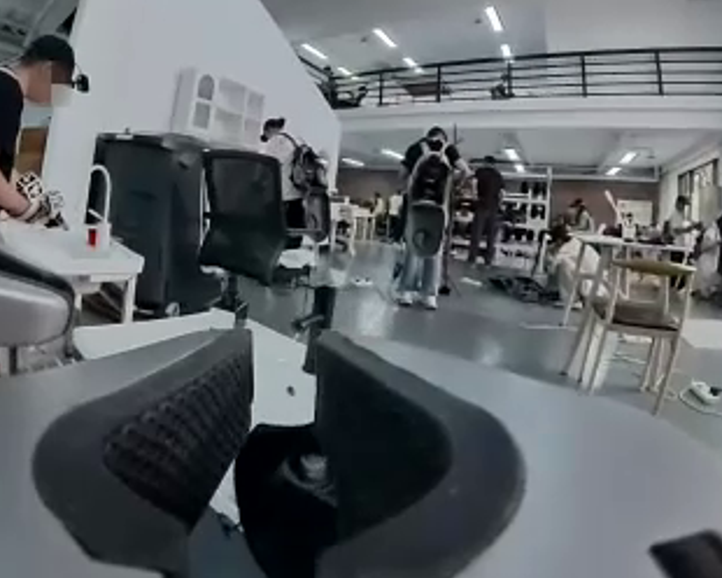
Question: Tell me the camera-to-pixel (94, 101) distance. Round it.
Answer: 1.5m

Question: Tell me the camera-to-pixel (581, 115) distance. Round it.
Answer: 4.6m

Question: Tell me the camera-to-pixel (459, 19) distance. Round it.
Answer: 4.7m

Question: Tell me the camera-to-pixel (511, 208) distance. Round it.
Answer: 5.5m

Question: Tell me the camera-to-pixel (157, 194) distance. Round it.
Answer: 1.6m

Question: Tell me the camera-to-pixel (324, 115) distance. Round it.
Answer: 4.6m

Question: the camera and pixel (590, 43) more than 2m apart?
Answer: Yes

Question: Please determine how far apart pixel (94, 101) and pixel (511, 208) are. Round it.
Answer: 5.7m

